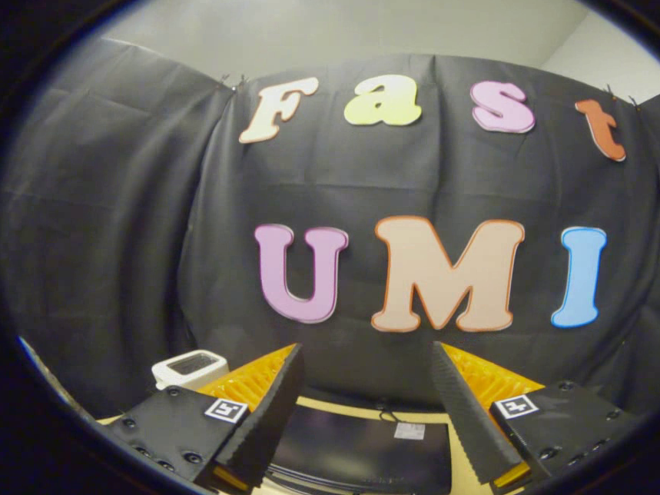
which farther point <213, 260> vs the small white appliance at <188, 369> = point <213, 260>
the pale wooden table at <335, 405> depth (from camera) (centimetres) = 56.6
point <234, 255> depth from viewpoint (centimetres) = 73.8
